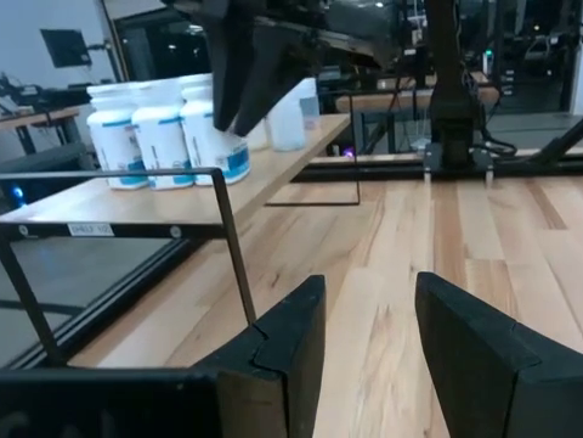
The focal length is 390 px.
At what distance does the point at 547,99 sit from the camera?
4332mm

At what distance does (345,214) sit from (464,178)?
25.2 cm

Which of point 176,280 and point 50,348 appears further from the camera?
point 176,280

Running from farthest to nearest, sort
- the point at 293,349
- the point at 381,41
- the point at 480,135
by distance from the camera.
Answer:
the point at 480,135 > the point at 381,41 > the point at 293,349

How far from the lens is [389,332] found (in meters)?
0.344

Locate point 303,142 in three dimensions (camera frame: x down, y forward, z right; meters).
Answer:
(-0.080, 0.417, 0.013)

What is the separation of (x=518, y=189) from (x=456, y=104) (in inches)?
6.78

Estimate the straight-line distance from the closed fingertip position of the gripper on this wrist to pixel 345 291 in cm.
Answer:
31.7

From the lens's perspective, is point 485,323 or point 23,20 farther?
point 23,20

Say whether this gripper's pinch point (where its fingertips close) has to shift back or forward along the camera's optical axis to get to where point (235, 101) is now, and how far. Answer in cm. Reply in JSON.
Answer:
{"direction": "forward", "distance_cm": 18.2}

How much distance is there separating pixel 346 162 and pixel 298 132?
423 mm

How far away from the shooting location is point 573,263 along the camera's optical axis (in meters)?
0.392

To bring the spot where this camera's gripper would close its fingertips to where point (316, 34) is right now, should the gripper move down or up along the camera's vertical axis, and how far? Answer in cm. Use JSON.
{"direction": "up", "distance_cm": 13.8}

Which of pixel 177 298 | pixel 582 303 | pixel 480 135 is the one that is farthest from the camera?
pixel 480 135

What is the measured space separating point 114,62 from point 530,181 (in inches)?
172.12

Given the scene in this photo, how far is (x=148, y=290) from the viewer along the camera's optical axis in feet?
1.588

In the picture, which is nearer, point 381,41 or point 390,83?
point 381,41

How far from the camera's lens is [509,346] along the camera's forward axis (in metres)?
0.061

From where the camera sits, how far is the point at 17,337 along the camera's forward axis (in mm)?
1973

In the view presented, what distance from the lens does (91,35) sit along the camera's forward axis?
4.119 metres

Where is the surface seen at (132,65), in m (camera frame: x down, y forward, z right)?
(-1.608, 4.309, -1.643)

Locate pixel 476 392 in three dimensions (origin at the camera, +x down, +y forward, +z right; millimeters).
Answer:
(31, 67, 33)

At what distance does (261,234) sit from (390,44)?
39.2cm

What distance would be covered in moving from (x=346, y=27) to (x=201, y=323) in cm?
30.7

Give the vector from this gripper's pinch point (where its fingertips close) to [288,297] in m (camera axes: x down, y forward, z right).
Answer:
(-0.003, -0.018, -0.022)

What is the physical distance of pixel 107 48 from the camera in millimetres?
4091

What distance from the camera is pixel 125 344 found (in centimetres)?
39.4
